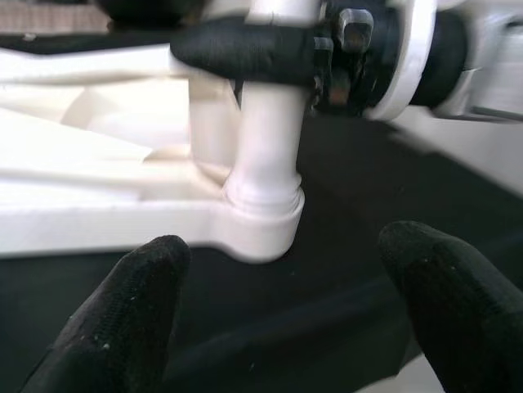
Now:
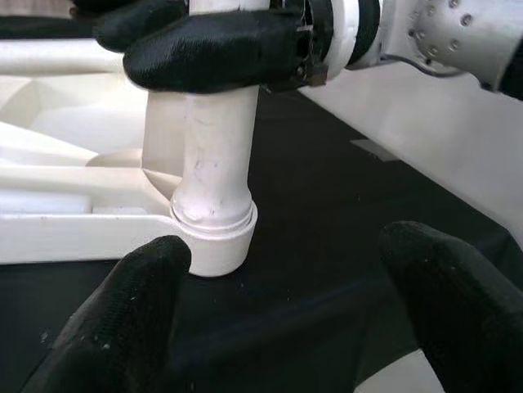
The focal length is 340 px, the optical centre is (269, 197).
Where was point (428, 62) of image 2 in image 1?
moved
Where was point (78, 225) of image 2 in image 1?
[140, 212]
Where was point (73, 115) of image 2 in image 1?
[123, 118]
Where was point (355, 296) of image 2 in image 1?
hidden
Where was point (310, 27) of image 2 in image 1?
moved
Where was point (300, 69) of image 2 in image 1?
moved
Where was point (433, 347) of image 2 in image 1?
on the gripper
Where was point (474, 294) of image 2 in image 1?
on the gripper
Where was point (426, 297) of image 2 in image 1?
on the gripper
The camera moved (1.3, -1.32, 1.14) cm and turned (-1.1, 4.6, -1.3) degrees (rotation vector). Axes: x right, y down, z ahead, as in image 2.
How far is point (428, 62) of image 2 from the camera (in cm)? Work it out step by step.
In image 1: it moved, so can't triangulate
Depth ~ 19.2 cm
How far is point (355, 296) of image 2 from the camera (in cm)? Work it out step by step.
In image 1: hidden, so can't triangulate
Depth ~ 24.7 cm
